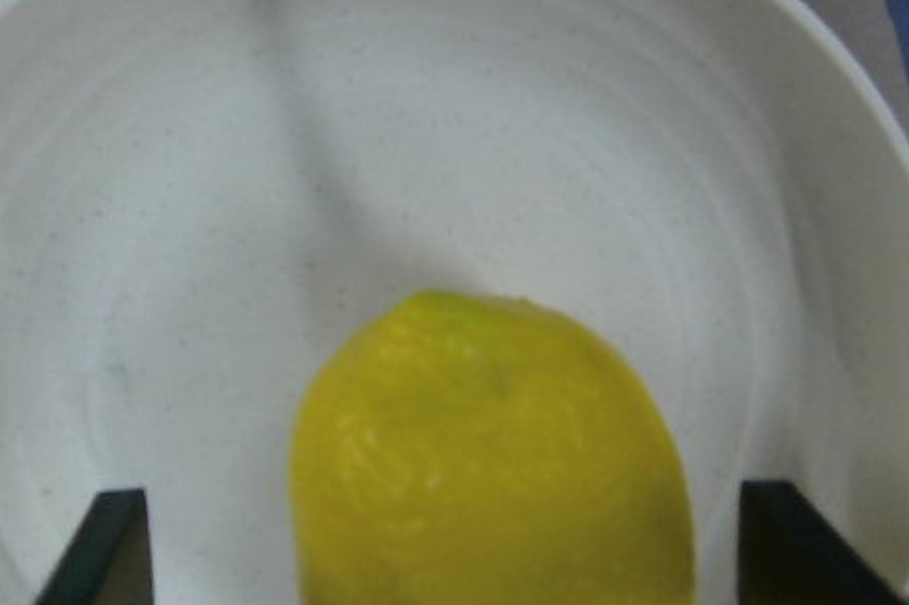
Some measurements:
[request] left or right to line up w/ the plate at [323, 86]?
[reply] Left.
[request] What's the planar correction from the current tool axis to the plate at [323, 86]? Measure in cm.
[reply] 2.0 cm left, 6.9 cm up.
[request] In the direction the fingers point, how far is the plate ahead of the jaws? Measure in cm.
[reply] ~2.2 cm.
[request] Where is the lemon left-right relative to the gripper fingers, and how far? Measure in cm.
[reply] 0.6 cm right.
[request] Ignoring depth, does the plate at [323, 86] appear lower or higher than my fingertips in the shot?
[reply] Higher.
